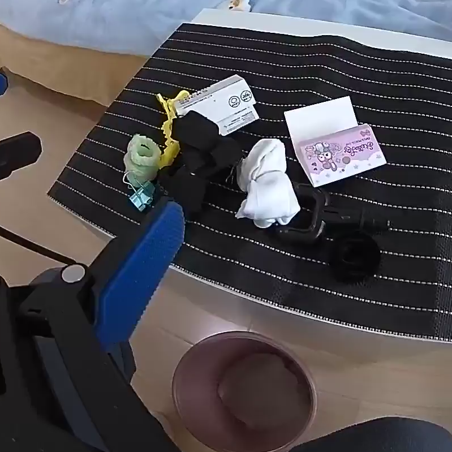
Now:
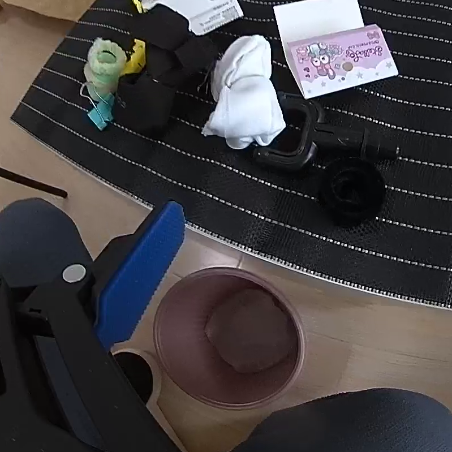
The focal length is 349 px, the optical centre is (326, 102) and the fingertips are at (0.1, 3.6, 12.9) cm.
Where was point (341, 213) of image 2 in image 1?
[347, 273]
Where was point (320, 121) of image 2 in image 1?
[327, 204]
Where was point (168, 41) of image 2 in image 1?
[203, 143]
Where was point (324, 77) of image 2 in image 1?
[328, 169]
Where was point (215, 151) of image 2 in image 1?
[244, 230]
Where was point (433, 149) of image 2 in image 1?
[418, 220]
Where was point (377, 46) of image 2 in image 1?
[369, 142]
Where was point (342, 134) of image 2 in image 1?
[344, 213]
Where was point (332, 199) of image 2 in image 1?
[339, 263]
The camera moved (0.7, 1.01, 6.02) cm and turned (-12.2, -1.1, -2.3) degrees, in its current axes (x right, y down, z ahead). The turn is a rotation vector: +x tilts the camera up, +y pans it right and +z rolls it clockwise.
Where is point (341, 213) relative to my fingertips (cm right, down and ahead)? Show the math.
Match in image 1: (347, 273)
Lens distortion: too large to triangulate
Depth by eye ≈ 17.7 cm
Right of the camera ≈ 0.8 cm
Down from the camera ≈ 5.8 cm
Offset = (right, down, depth) - fingertips = (0.8, 5.8, 17.7) - (0.1, 3.6, 12.9) = (0.7, 2.2, 4.8) cm
Is that point where the fingertips would close? no
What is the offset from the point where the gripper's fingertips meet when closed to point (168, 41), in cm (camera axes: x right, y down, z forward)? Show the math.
Match in image 1: (203, 143)
Lens distortion: too large to triangulate
Depth by eye ≈ 19.1 cm
Right of the camera ≈ -9.4 cm
Down from the camera ≈ -3.7 cm
Offset = (right, down, depth) - fingertips = (-9.4, -3.7, 19.1) - (0.1, 3.6, 12.9) = (-9.5, -7.3, 6.2) cm
Is that point where the fingertips would close? no
